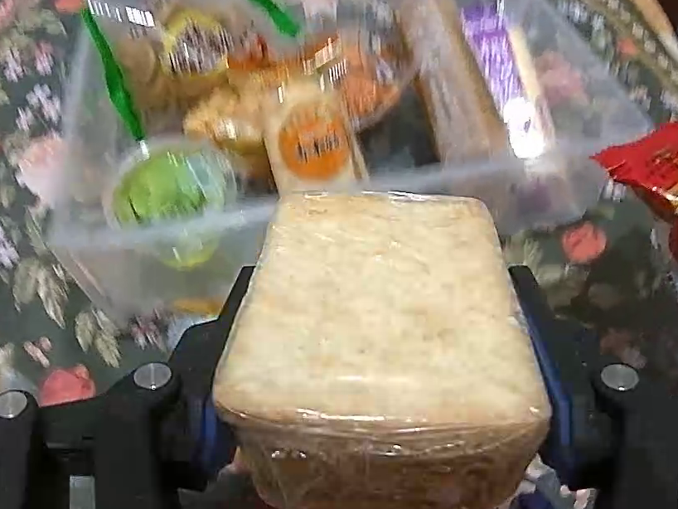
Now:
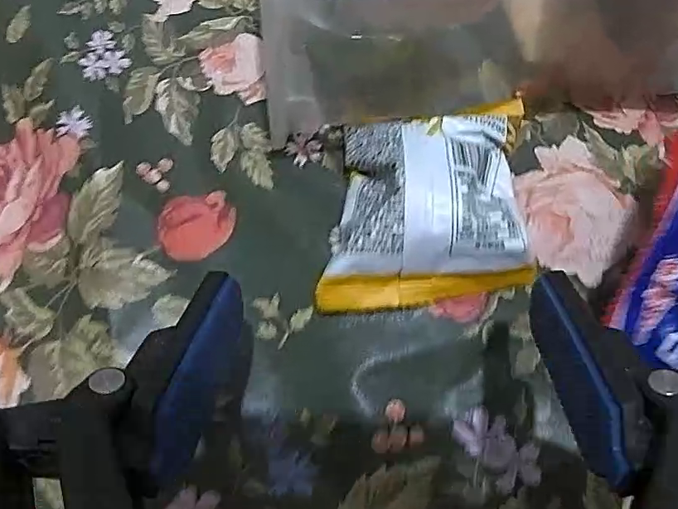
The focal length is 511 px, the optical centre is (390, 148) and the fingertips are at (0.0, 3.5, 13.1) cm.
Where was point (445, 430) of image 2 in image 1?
out of view
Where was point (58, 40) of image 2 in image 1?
out of view
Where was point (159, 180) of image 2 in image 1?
[41, 356]
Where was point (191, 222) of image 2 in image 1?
[64, 390]
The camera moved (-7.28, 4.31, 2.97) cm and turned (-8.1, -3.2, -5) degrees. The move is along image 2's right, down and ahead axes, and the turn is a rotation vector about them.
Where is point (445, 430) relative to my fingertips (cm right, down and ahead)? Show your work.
In image 1: out of view, so can't triangulate
Estimated depth ≈ 12.9 cm
Right of the camera ≈ 1.6 cm
Down from the camera ≈ 8.0 cm
From the fingertips = (right, down, depth) - fingertips = (1.6, 8.0, 12.9) - (0.0, 3.5, 13.1) = (1.6, 4.5, -0.2) cm
Between the fingers? no
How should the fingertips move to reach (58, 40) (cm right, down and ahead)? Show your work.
In image 1: out of view, so can't triangulate
Estimated depth ≈ 18.2 cm
Right of the camera ≈ -14.2 cm
Down from the camera ≈ -4.7 cm
From the fingertips = (right, down, depth) - fingertips = (-14.2, -4.7, 18.2) - (0.0, 3.5, 13.1) = (-14.2, -8.2, 5.1) cm
Between the fingers? no
